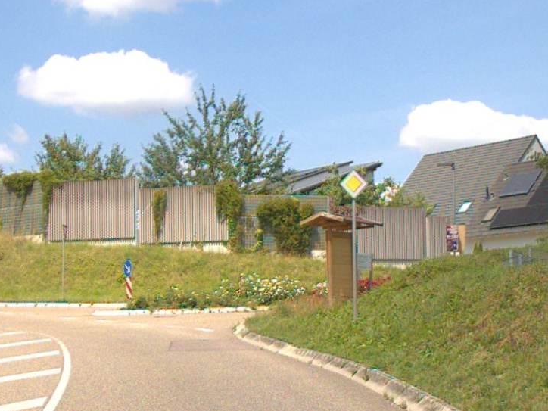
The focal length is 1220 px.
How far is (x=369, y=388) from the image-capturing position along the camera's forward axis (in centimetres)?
1649

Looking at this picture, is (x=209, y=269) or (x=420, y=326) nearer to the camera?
(x=420, y=326)

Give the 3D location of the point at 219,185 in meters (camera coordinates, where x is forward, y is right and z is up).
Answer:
(61.35, -2.75, 0.96)

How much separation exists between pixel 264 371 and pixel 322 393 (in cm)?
410

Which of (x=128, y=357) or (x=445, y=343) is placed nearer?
(x=445, y=343)

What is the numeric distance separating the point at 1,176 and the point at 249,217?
2443 cm

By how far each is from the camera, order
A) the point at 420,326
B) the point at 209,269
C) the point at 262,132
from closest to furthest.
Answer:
the point at 420,326
the point at 209,269
the point at 262,132

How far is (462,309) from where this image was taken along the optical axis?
19.8m

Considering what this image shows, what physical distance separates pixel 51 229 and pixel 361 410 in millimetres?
50642

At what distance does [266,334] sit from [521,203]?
54984 millimetres

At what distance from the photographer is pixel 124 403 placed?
1547 centimetres

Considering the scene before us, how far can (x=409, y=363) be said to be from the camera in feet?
56.1

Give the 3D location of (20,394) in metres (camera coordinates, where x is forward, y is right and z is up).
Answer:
(16.71, -3.50, -2.48)

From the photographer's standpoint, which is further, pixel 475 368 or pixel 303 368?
pixel 303 368

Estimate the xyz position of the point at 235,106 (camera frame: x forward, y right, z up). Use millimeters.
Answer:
(66977, -2100, 5151)

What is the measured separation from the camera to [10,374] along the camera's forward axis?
2039 cm

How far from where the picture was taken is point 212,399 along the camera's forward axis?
1580cm

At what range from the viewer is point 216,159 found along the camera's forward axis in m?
65.8

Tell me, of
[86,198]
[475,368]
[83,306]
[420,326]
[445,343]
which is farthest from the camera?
[86,198]

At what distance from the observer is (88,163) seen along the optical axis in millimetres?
72493

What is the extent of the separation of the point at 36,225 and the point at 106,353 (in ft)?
132

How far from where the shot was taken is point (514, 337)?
50.0ft

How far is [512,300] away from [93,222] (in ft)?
152
